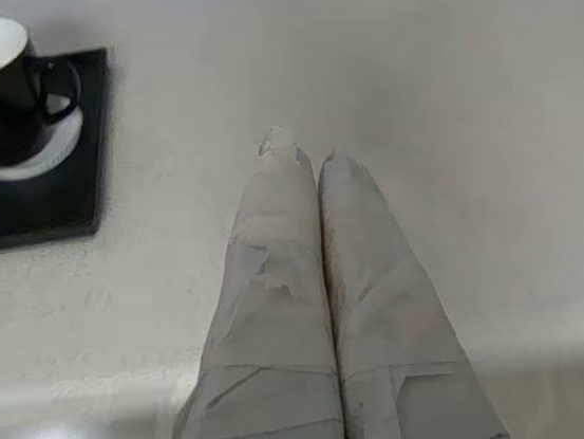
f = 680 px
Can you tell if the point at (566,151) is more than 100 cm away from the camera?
No.
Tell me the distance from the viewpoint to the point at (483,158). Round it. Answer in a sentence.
By my estimate, the point at (483,158) is 53 cm from the camera.
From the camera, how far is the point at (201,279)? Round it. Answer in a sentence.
In camera coordinates, the point at (201,279) has a depth of 47 cm.
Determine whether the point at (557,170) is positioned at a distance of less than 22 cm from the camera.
No.
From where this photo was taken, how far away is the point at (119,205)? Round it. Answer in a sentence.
The image puts the point at (119,205) at a depth of 51 cm.
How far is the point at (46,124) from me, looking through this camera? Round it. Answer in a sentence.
Along the camera's viewing axis, the point at (46,124) is 55 cm out.
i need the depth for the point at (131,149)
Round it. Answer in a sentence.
The distance from the camera to the point at (131,149) is 55 cm.
